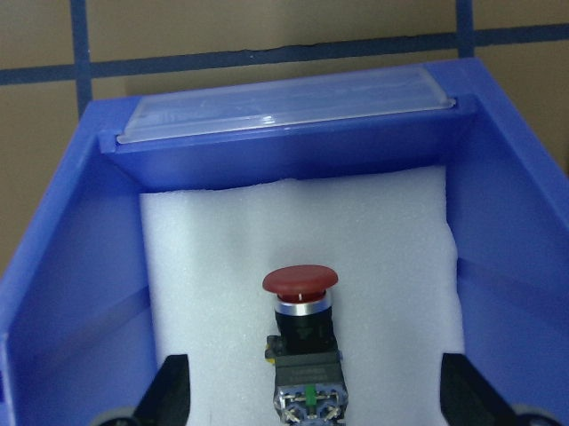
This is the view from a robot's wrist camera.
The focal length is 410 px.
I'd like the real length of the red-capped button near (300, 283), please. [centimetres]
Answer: Along its longest axis, the red-capped button near (300, 283) measures 3.6 cm.
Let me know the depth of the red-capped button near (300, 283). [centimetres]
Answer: The distance from the camera to the red-capped button near (300, 283) is 19.7 cm.
